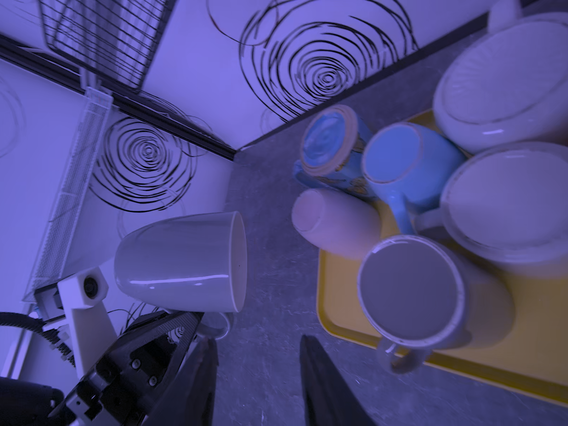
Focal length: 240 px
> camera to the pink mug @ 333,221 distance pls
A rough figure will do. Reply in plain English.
From the viewpoint of this photo, the pink mug @ 333,221 is 11 inches away.
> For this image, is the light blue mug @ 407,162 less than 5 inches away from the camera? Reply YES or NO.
NO
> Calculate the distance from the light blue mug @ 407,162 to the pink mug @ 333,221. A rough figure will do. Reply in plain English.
The pink mug @ 333,221 lies at a distance from the light blue mug @ 407,162 of about 4 inches.
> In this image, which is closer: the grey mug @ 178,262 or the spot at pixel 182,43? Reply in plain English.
Measured from the camera, the closer of the grey mug @ 178,262 and the spot at pixel 182,43 is the grey mug @ 178,262.
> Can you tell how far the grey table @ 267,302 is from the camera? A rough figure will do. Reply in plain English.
The grey table @ 267,302 has a depth from the camera of 19 inches.
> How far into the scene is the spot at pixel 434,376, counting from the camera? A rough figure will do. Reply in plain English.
The estimated depth of the spot at pixel 434,376 from the camera is 10 inches.
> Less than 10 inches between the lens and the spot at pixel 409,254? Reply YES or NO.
YES
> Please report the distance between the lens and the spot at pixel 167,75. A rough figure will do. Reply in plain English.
The distance between the lens and the spot at pixel 167,75 is 22 inches.
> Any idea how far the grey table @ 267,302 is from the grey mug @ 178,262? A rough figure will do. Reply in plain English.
A straight line from the grey table @ 267,302 to the grey mug @ 178,262 would be 13 inches long.
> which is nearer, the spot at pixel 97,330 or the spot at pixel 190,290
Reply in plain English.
Between the spot at pixel 97,330 and the spot at pixel 190,290, the one that comes first in depth is the spot at pixel 190,290.
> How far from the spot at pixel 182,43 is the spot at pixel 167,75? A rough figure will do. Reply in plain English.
As the crow flies, the spot at pixel 167,75 to the spot at pixel 182,43 is 5 inches.
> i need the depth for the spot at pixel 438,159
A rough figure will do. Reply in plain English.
From where the picture was taken, the spot at pixel 438,159 is about 9 inches away.
